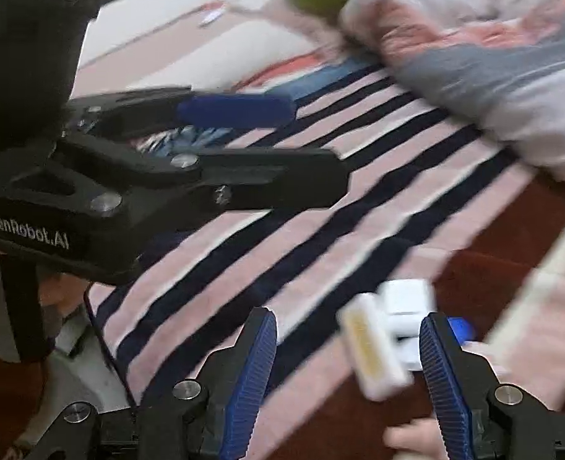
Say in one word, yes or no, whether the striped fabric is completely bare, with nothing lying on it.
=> No
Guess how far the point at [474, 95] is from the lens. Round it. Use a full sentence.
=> The point at [474, 95] has a depth from the camera of 45 centimeters.
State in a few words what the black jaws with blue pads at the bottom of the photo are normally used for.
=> Gripping and picking up objects
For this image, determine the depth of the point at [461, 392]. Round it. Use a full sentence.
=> The point at [461, 392] is at a depth of 7 centimeters.
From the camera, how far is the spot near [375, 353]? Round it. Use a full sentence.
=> The image puts the spot near [375, 353] at a depth of 27 centimeters.
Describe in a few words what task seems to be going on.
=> Picking up small items from a bed
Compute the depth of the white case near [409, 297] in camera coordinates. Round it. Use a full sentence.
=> The white case near [409, 297] lies at roughly 30 centimeters from the camera.
